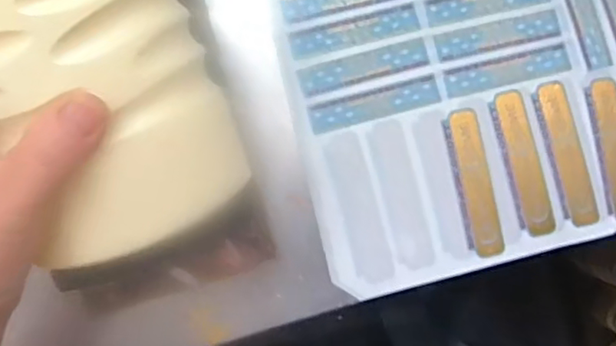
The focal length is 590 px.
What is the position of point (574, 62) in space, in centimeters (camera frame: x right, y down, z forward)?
(17.7, -7.4, 37.8)

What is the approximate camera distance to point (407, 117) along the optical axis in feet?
1.239

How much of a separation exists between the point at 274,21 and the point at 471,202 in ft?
0.566

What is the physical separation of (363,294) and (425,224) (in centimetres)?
5.9

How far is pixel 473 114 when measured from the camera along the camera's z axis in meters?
0.377

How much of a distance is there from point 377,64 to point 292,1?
0.068 metres

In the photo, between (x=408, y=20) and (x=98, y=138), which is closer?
(x=98, y=138)

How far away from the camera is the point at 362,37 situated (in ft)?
1.247

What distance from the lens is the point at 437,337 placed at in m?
0.383

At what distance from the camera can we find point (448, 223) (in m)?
0.379

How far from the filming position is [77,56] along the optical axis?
0.236 metres

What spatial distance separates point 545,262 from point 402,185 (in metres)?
0.718

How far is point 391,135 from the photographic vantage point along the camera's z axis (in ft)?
1.243

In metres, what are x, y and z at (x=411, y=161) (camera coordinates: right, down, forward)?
(0.067, -0.008, 0.379)

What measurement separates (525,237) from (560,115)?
83mm

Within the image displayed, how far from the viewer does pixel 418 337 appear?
0.378 meters

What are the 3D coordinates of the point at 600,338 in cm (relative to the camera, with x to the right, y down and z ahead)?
(46.4, 26.0, 94.4)

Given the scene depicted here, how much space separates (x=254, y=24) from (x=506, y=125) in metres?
0.176

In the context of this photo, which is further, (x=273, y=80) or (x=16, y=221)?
(x=273, y=80)

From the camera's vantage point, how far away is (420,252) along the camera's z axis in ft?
1.246

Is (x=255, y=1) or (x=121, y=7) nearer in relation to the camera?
(x=121, y=7)
